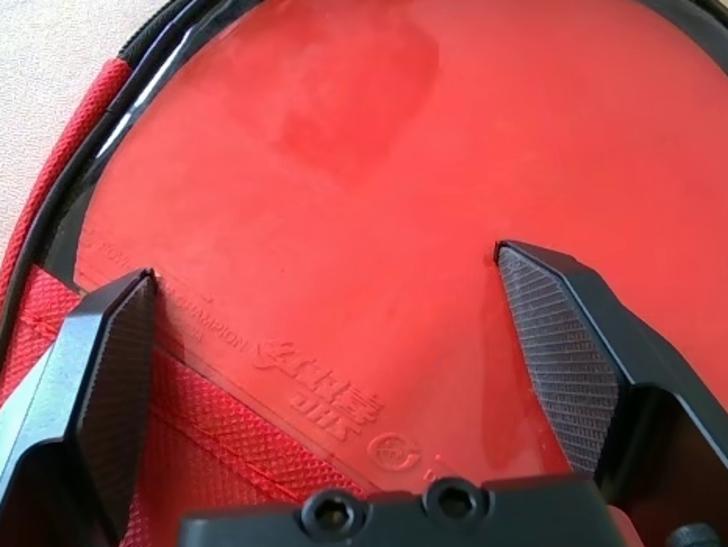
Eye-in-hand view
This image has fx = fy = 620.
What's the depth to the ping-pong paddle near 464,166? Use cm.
14.2 cm
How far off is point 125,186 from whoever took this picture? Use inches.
5.3 in
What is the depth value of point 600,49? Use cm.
15.5 cm
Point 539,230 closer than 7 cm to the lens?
no
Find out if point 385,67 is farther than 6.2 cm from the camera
yes
